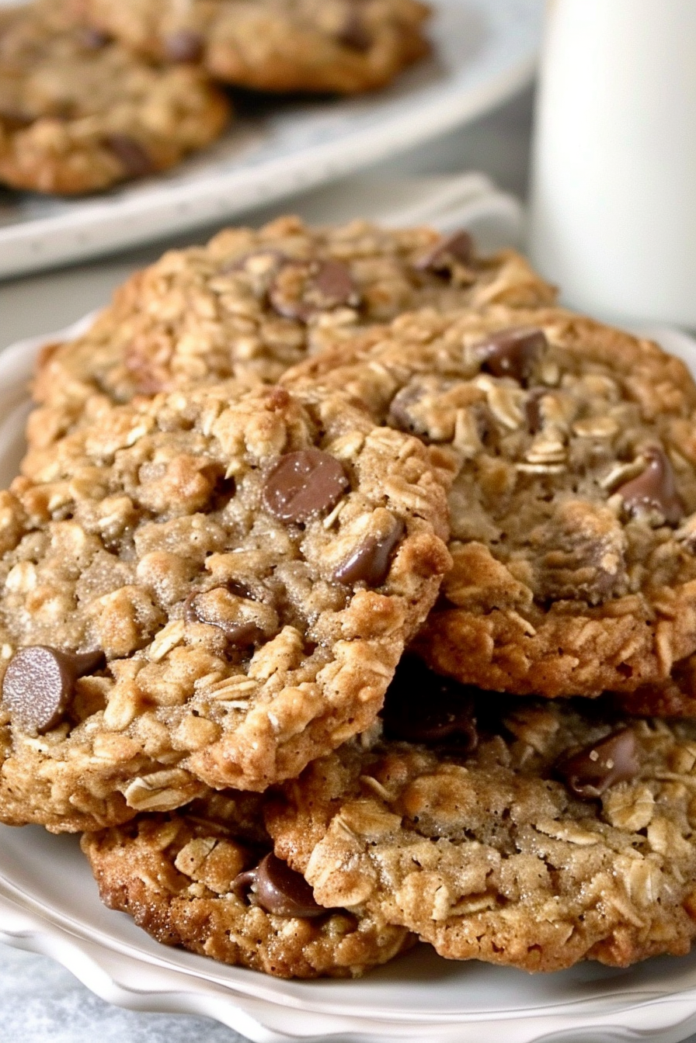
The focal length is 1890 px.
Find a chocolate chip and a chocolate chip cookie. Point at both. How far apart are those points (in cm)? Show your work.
Chocolate chip: at (429, 709), depth ≈ 24.5 cm
Chocolate chip cookie: at (263, 309), depth ≈ 30.2 cm
Offset in the image plane ≈ 6.3 cm
Depth offset = 30.2 − 24.5 = 5.7 cm
Distance = √(offset in the image plane² + depth offset²) = √(6.3² + 5.7²) = 8.5 cm
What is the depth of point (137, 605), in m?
0.24
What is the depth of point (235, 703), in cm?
23.1
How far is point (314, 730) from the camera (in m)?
0.23
